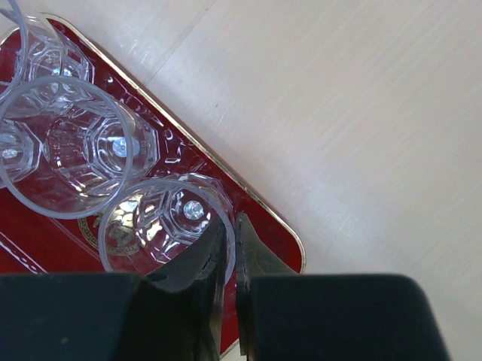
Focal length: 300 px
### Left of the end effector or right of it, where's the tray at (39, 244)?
Left

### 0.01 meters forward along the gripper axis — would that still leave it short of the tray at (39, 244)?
Yep

